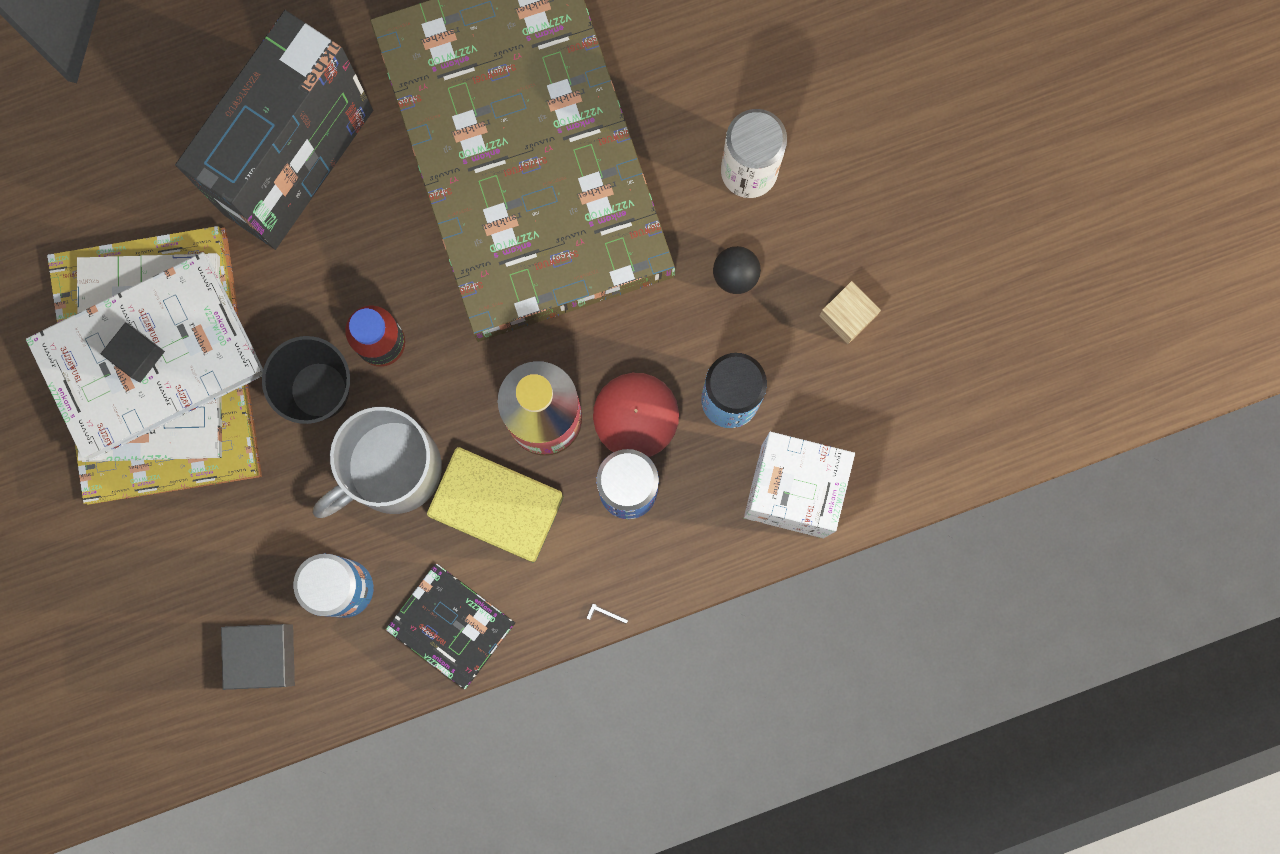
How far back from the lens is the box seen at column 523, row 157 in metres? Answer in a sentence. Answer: The box seen at column 523, row 157 is at a depth of 1.97 m.
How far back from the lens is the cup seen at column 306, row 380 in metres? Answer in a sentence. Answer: The cup seen at column 306, row 380 is at a depth of 2.00 m.
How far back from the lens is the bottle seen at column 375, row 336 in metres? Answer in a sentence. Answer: The bottle seen at column 375, row 336 is at a depth of 1.90 m.
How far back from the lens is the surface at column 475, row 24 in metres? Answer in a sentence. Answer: The surface at column 475, row 24 is at a depth of 1.98 m.
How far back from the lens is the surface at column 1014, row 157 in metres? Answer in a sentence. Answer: The surface at column 1014, row 157 is at a depth of 2.03 m.
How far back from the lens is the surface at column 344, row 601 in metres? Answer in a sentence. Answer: The surface at column 344, row 601 is at a depth of 1.85 m.
